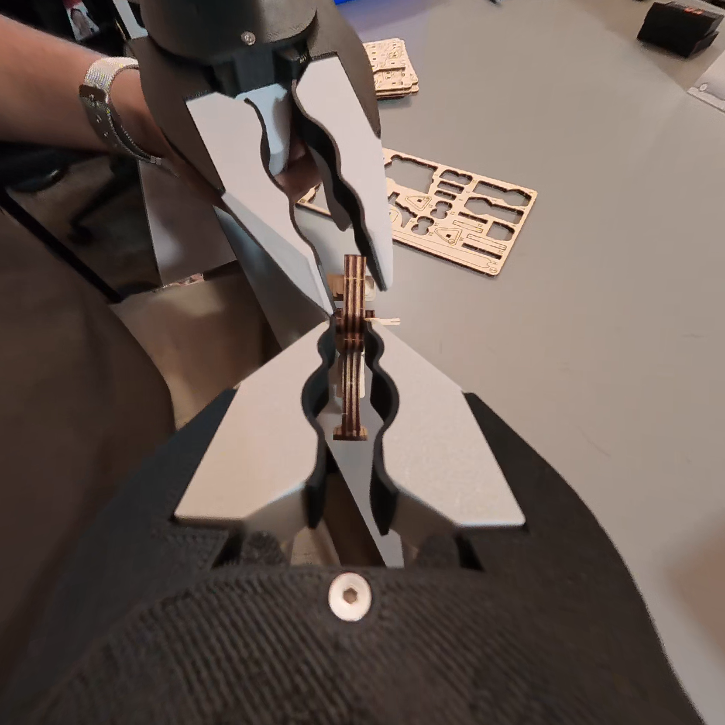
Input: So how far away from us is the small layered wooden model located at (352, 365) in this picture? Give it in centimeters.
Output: about 15.1 centimeters
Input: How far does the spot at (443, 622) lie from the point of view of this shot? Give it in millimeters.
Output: about 49 millimeters
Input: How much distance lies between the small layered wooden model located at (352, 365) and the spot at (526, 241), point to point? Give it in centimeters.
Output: about 18.0 centimeters
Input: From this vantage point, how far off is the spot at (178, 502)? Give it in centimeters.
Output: about 6.6 centimeters
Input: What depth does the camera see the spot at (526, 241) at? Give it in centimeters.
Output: about 25.2 centimeters
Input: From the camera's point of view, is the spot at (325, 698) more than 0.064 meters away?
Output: no
